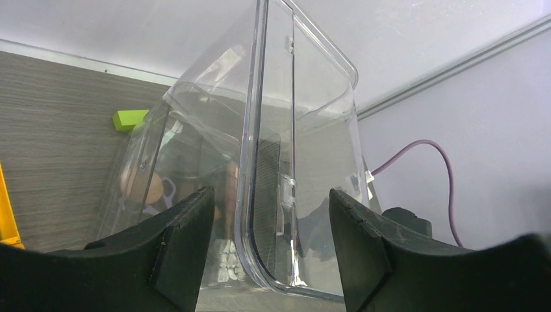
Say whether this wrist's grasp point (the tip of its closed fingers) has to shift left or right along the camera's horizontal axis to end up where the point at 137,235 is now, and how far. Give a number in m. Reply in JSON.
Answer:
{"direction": "left", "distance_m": 0.038}

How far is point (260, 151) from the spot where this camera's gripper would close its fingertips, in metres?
0.04

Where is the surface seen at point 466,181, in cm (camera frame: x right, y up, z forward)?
(58.0, -7.2, 84.2)

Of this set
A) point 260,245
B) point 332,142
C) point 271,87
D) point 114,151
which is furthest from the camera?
point 114,151

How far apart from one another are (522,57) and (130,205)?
1.03 m

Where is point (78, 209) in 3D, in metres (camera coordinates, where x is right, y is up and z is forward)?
(-0.253, -0.066, 0.356)

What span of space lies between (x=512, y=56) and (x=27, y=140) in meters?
1.11

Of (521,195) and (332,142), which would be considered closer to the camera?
(332,142)

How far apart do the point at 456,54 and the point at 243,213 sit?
91.7 cm

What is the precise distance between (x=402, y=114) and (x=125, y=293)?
3.427ft

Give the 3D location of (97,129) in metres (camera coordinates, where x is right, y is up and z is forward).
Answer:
(-0.260, 0.041, 0.407)

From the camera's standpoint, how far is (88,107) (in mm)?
409

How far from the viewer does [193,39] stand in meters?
0.47

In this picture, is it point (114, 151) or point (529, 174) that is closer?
point (114, 151)

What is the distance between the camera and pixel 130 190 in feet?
1.32

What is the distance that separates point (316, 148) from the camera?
239mm

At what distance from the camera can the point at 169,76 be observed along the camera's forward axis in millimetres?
535

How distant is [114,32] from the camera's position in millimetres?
412

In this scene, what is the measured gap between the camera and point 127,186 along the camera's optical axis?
40.5 centimetres

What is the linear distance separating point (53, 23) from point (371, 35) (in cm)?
56.4

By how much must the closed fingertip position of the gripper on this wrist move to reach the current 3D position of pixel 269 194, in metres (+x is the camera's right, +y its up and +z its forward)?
(-0.001, -0.005, 0.027)

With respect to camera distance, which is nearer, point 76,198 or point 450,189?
point 76,198

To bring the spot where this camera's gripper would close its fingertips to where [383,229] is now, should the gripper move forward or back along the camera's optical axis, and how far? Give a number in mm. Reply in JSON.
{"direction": "back", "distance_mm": 63}

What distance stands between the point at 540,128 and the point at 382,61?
1.507 ft

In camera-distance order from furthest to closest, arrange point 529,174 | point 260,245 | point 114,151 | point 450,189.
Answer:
point 450,189, point 529,174, point 114,151, point 260,245

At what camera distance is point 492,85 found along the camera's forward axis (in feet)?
2.66

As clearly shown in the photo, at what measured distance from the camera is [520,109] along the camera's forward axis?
0.77 metres
